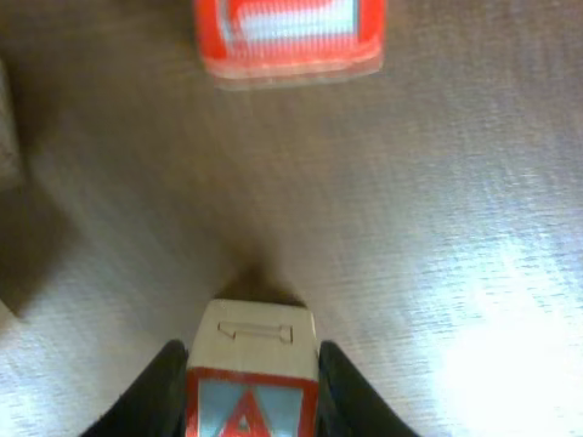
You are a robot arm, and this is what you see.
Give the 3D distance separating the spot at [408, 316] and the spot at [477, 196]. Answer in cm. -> around 3.9 cm
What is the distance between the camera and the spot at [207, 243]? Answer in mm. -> around 109 mm
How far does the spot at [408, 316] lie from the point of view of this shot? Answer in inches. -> around 4.7 in
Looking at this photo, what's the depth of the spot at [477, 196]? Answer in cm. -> around 11.0 cm
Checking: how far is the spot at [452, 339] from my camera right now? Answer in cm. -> around 12.2 cm
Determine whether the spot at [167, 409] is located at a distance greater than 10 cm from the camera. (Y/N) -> N
